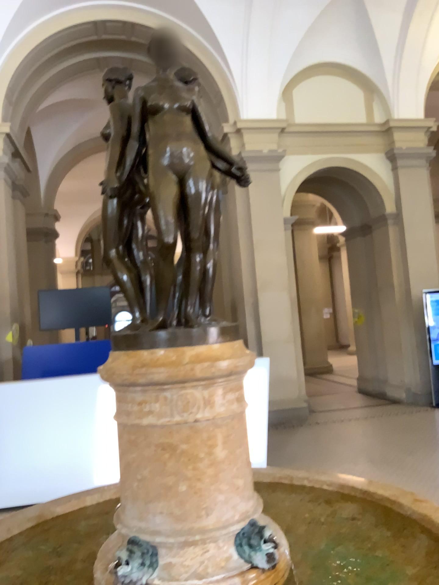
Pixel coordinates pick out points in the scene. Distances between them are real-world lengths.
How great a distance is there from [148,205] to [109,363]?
509mm

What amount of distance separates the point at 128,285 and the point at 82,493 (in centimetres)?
126

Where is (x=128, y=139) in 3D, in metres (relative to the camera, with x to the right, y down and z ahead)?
(-0.31, -0.51, 1.67)

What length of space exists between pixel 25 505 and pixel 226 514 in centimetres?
125

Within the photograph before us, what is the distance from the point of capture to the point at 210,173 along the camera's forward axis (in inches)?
63.8

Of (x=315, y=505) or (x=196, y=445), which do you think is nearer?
(x=196, y=445)

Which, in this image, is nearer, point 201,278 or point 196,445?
point 196,445

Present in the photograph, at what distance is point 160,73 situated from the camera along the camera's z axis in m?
1.62

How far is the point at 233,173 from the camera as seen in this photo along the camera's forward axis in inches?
67.6

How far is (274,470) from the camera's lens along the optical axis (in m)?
2.46

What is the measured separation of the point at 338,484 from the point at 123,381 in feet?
4.17

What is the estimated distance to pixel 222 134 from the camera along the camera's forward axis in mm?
1727

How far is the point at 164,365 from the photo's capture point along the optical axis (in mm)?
1482

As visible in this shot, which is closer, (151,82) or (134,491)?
(134,491)

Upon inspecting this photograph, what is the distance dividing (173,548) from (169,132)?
1258 mm

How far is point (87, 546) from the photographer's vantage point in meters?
2.12

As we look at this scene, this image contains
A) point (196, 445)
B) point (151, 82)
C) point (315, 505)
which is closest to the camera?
point (196, 445)

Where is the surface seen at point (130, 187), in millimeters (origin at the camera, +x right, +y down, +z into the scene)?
(-309, -355, 1690)

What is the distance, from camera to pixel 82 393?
468 cm

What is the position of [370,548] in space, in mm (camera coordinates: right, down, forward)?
(552, 948, 1813)

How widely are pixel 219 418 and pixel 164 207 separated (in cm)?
67

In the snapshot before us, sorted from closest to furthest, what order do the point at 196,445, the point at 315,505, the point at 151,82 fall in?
the point at 196,445 → the point at 151,82 → the point at 315,505

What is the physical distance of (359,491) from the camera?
217cm
